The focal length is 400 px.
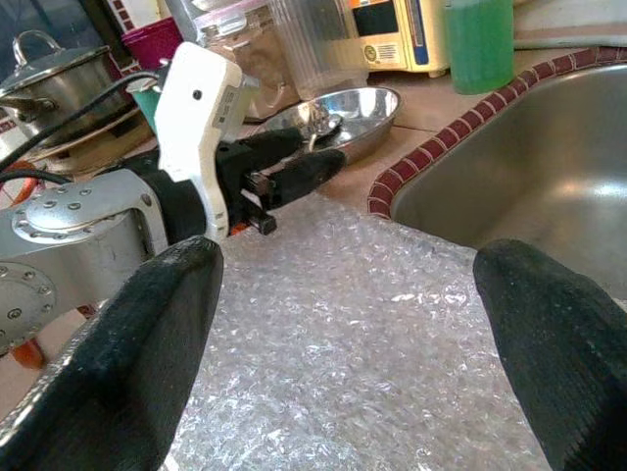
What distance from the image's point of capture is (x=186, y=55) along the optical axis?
7.88 inches

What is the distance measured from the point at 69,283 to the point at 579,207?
474 millimetres

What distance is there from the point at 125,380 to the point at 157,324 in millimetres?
10

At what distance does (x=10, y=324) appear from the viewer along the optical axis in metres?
0.172

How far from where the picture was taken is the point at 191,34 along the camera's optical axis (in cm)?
57.6

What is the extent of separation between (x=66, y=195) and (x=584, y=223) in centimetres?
46.3

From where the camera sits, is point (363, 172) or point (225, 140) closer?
point (225, 140)

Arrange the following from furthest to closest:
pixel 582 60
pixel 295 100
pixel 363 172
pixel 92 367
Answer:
pixel 295 100 → pixel 582 60 → pixel 363 172 → pixel 92 367

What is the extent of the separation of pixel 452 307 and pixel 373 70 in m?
0.402

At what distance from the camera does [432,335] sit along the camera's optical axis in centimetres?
16.1

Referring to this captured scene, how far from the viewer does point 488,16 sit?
35.0 centimetres

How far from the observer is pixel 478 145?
0.365 metres

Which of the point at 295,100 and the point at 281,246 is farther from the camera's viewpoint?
the point at 295,100

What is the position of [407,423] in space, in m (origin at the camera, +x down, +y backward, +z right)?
(0.068, -0.137, 0.033)

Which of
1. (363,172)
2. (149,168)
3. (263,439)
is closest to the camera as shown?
(263,439)

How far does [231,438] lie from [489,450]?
98 mm

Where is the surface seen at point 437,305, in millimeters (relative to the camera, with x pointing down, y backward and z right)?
(33, -172, 54)

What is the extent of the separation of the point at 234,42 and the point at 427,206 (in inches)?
12.30

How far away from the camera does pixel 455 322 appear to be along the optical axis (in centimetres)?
16.2

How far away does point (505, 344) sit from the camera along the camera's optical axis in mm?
87

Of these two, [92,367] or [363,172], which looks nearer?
[92,367]

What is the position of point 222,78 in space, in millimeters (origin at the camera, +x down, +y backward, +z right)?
(-74, -192, -44)

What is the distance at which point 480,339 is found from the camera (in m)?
0.151
